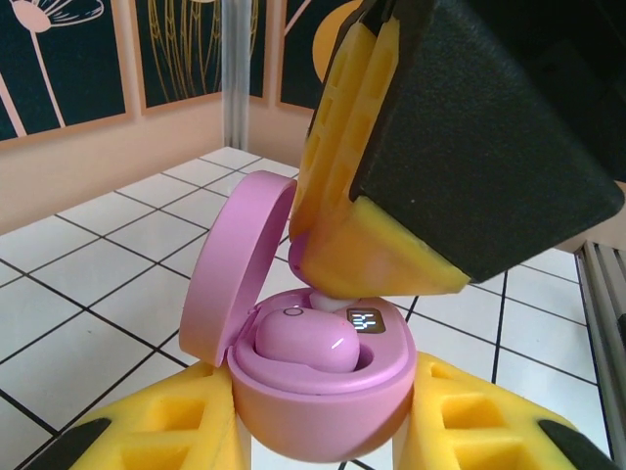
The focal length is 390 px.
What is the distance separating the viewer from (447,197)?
7.2 cm

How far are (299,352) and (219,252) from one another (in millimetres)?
24

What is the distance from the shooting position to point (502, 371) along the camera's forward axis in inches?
15.54

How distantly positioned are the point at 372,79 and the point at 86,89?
604 mm

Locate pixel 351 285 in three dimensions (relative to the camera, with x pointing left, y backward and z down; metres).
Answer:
(-0.010, -0.095, 0.012)

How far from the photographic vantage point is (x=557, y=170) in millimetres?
70

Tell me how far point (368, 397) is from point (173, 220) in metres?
0.551

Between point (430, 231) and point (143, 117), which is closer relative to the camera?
point (430, 231)

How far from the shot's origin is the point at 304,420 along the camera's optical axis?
65 millimetres

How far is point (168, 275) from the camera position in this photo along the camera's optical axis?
0.466 metres

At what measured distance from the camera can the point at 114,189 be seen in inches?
25.53

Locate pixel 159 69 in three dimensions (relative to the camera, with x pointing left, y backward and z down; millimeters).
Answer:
(257, -653, -286)

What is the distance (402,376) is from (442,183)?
0.035 metres

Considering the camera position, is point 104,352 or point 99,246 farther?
point 99,246

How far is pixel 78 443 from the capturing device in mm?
56

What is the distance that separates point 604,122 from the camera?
0.074 meters

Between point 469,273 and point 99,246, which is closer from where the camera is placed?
point 469,273
